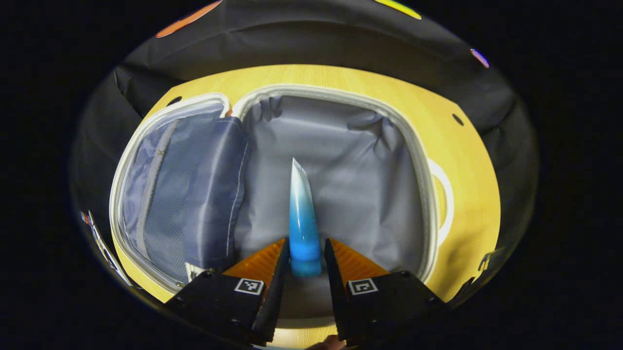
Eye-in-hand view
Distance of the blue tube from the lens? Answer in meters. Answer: 0.133 meters
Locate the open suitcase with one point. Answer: (340, 146)
